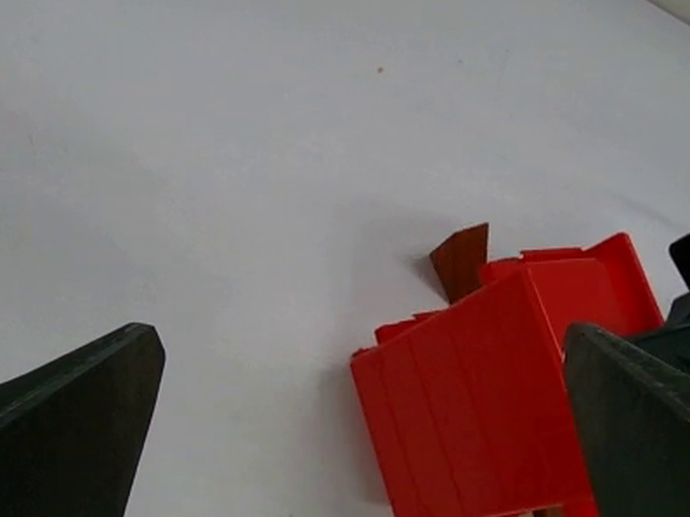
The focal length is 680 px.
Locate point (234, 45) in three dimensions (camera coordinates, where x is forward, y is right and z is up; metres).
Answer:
(0.493, -0.079, 0.153)

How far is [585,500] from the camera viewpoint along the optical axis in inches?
11.05

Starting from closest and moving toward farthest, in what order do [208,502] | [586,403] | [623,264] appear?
[586,403], [623,264], [208,502]

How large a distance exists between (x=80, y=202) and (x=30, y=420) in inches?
13.43

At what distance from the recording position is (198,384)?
0.397 m

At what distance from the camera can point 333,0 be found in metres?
0.537

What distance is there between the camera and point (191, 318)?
16.16 inches

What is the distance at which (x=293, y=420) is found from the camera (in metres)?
0.406

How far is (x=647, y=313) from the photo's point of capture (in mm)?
320

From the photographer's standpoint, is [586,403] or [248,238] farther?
[248,238]

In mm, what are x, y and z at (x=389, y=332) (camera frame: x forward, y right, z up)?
(376, 25, -41)

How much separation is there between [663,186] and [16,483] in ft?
1.915

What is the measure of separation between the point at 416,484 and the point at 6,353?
0.757 ft

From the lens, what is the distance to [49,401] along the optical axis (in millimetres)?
105

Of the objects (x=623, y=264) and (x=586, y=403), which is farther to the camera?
(x=623, y=264)

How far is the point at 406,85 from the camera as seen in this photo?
527 millimetres

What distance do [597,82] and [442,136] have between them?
0.182m

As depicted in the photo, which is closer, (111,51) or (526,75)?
(111,51)

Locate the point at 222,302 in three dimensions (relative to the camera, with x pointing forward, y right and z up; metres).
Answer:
(0.419, -0.074, -0.027)

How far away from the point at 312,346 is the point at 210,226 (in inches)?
3.92

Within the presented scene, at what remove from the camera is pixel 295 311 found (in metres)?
0.431

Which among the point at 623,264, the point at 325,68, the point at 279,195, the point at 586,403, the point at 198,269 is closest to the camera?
the point at 586,403

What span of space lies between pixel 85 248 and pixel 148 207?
0.045 metres
